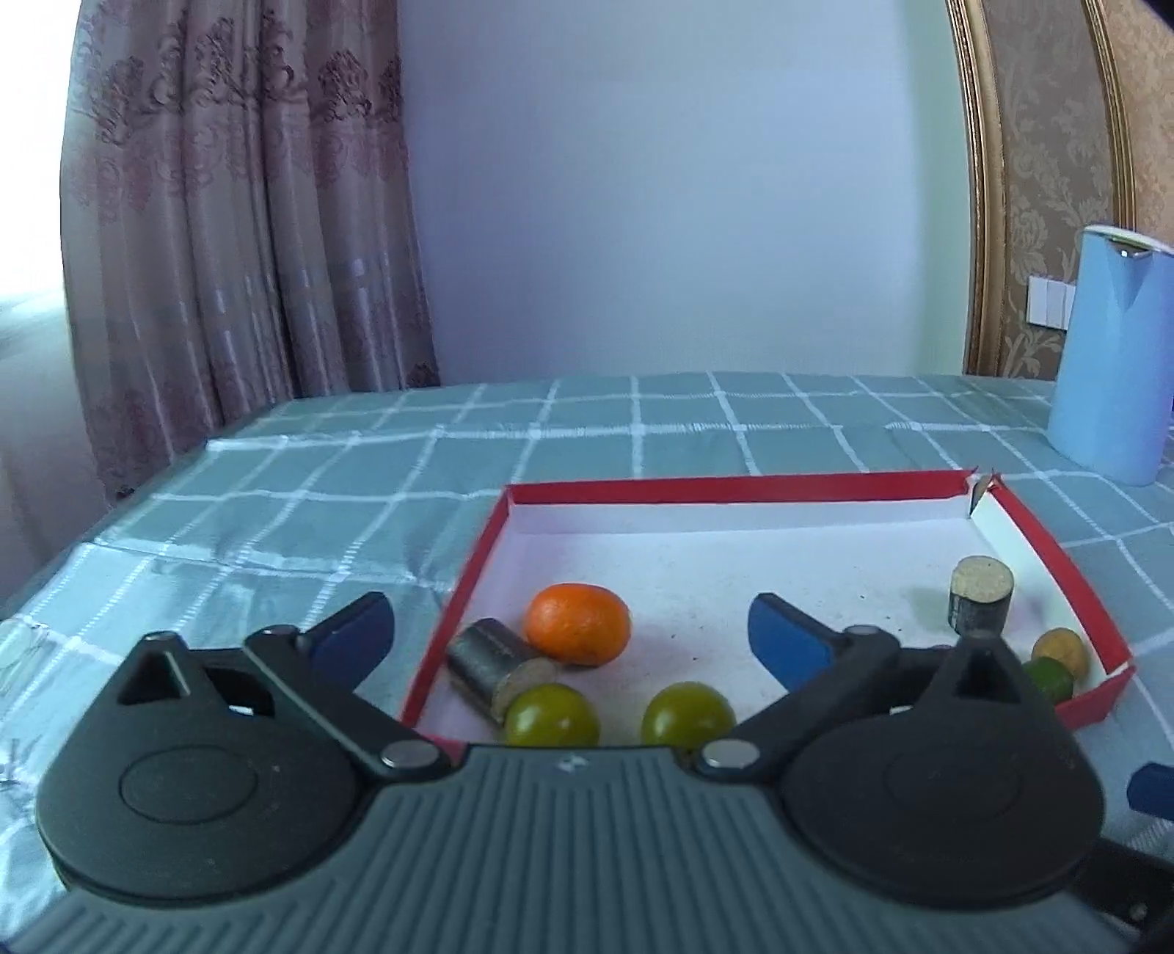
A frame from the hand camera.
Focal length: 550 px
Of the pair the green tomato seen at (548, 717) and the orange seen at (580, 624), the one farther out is the orange.
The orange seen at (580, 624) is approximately 4.4 cm in width.
